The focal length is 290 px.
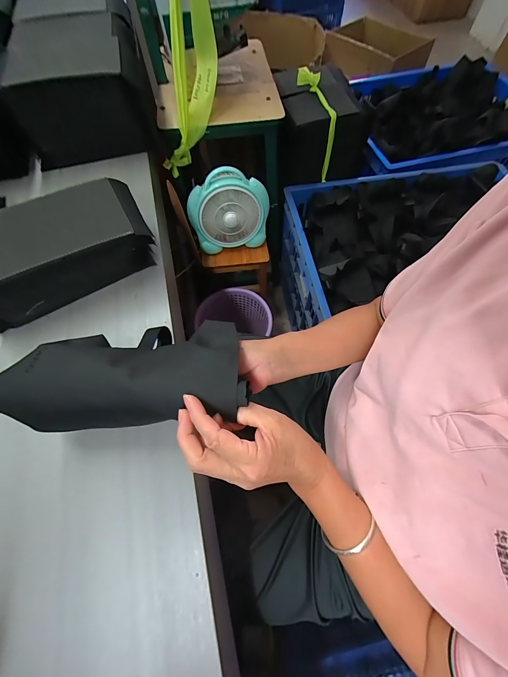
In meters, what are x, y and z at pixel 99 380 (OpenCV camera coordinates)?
(-0.161, 0.043, 0.298)

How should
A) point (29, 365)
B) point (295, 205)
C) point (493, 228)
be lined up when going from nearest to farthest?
point (493, 228) < point (29, 365) < point (295, 205)

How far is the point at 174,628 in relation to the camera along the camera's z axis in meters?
0.331

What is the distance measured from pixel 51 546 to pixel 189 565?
0.588ft

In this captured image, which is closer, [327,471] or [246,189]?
[327,471]

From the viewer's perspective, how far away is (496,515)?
0.194 meters

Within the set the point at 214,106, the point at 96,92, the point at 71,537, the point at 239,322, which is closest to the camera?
the point at 71,537

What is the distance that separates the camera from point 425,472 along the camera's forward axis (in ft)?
0.836

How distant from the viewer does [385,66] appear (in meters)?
1.565

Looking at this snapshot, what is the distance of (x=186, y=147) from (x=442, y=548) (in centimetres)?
90.7

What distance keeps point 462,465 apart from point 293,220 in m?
0.908

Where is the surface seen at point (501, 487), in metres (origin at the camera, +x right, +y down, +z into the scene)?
(0.166, 0.100, 0.193)

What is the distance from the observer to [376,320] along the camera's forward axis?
400mm

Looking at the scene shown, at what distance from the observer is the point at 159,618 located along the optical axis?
0.336 meters

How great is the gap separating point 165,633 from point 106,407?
0.886 feet

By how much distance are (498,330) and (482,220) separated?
0.311 feet

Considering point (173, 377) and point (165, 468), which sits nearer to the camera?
point (173, 377)

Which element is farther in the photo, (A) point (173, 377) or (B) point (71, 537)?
(B) point (71, 537)

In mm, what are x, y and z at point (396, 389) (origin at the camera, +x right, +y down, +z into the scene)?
(147, 52, 295)

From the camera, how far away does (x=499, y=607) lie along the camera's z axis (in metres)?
0.182

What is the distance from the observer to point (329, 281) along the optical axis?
81.2cm

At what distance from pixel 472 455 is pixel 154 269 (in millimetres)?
530

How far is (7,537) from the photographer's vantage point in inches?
14.57
